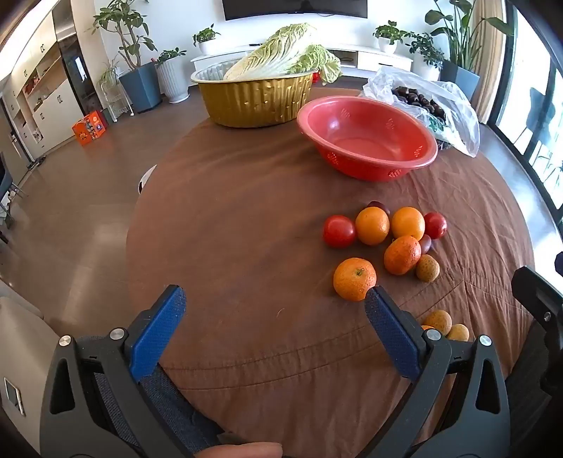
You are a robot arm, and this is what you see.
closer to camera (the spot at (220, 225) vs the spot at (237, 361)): the spot at (237, 361)
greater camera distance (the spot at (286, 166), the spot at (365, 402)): the spot at (286, 166)
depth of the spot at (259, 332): 16.3 centimetres
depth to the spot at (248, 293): 18.5 centimetres
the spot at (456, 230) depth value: 20.0 centimetres
